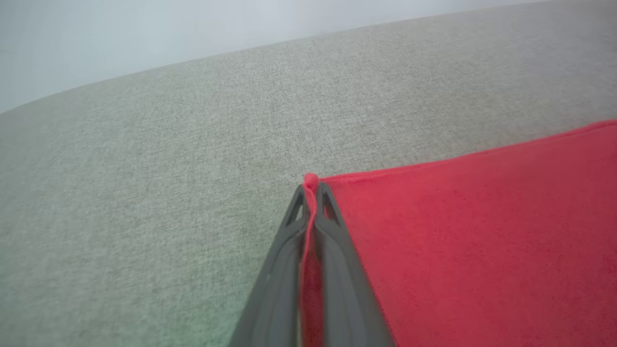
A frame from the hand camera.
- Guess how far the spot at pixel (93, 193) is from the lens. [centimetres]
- approx. 12.6 centimetres
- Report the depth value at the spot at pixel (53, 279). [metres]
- approx. 0.101 metres
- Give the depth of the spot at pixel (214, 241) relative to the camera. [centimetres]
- approx. 10.3 centimetres
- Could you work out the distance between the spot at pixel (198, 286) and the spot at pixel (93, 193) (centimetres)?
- approx. 9.1 centimetres
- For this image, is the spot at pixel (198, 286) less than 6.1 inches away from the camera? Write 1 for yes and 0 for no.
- 1
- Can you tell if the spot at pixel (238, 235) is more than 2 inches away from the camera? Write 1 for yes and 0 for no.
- 1
